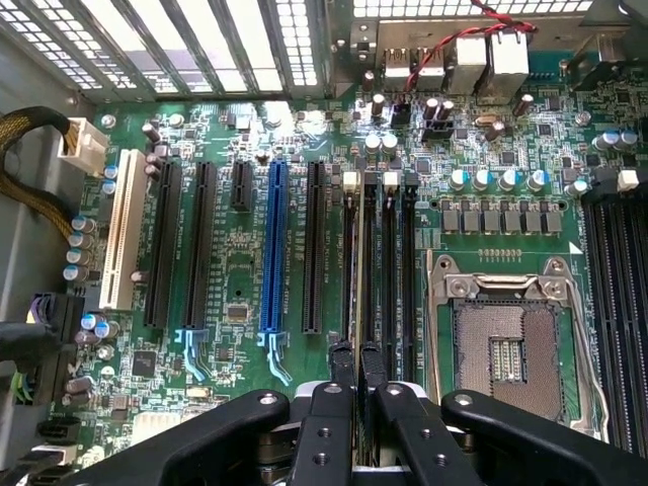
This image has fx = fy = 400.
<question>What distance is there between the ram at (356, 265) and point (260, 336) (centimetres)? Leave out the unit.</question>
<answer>5.9</answer>
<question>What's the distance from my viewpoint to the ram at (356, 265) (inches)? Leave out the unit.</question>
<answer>8.0</answer>
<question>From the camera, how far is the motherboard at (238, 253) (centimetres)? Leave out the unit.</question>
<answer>21.2</answer>
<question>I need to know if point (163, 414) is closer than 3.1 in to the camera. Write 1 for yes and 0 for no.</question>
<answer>0</answer>
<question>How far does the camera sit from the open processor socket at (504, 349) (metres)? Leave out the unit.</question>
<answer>0.191</answer>
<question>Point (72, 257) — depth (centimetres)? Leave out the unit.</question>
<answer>20.9</answer>
